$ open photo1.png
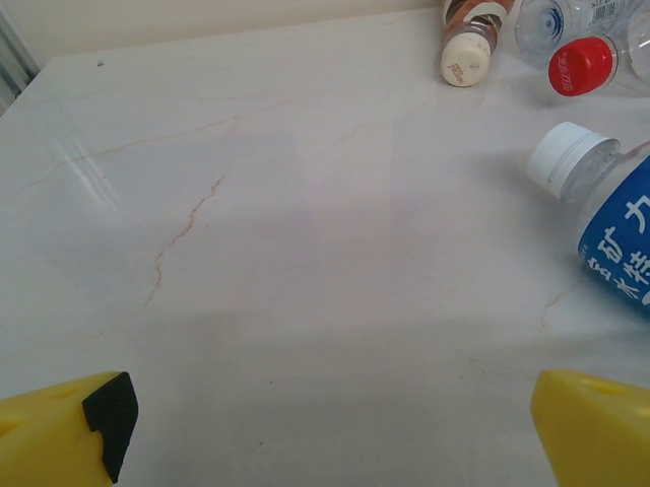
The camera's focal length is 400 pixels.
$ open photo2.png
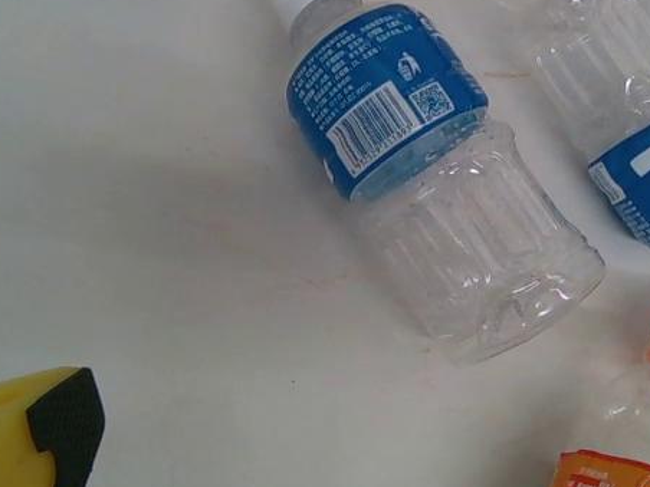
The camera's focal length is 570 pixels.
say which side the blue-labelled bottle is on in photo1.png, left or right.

right

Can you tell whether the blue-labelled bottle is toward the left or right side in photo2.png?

right

